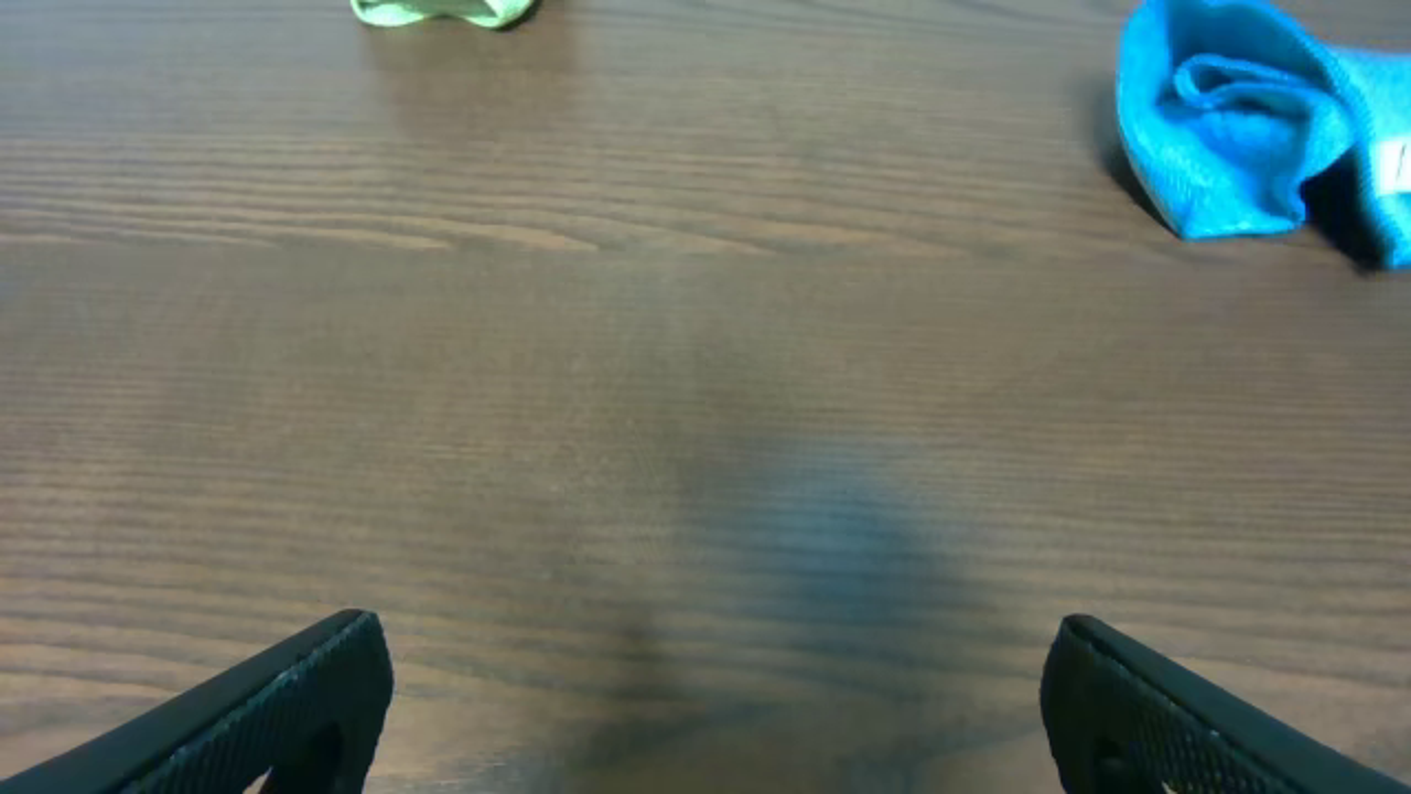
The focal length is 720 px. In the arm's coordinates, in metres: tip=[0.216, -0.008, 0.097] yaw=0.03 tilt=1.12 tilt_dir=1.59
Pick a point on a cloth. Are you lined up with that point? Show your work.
Cloth: at (1251, 102)
Going straight down, the gripper lands: below the picture
Offset right in the picture ≈ 0.240 m
Offset up in the picture ≈ 0.264 m
Picture right, in the arm's axes = (cos(yaw), sin(yaw)) = (cos(0.03), sin(0.03)) = (1.000, 0.030)
Picture up, in the arm's axes = (-sin(yaw), cos(yaw)) = (-0.030, 1.000)
Move = offset right × picture right + offset up × picture up = 0.240 × (1.000, 0.030) + 0.264 × (-0.030, 1.000) = (0.232, 0.271) m
Goal = tip + move = (0.216, -0.008) + (0.232, 0.271) = (0.448, 0.263) m
Distance to move = √(0.232² + 0.271²) = 0.357 m
Lined up (within 0.02 m)? 0.357 ≥ 0.02, so no
